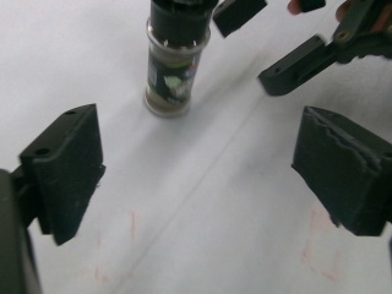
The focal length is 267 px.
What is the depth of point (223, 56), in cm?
27.7
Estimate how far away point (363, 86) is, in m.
0.288
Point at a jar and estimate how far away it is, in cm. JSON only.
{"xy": [174, 68], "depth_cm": 18.0}
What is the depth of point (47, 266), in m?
0.165
